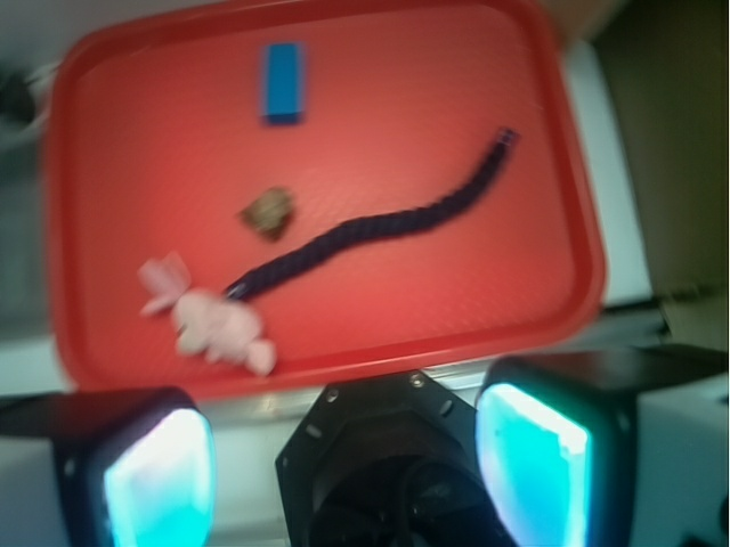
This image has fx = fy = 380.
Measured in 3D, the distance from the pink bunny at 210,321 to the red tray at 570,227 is 0.281 metres.
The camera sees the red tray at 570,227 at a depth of 0.285 metres.
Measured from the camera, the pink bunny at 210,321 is 0.268 metres away.
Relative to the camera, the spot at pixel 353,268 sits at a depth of 0.286 metres.
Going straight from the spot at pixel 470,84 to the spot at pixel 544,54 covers 0.066 metres.
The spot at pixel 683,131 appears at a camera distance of 0.236 metres.
